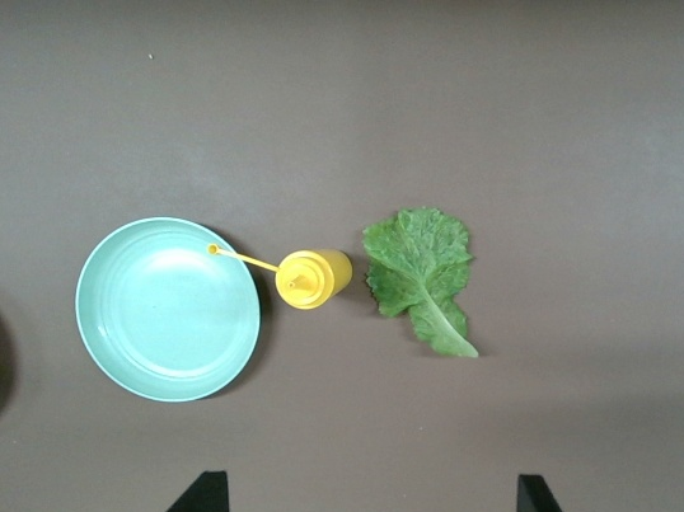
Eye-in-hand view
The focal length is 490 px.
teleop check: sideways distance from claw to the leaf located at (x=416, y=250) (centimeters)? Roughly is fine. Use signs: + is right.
+2
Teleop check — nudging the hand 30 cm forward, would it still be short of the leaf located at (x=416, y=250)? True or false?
True
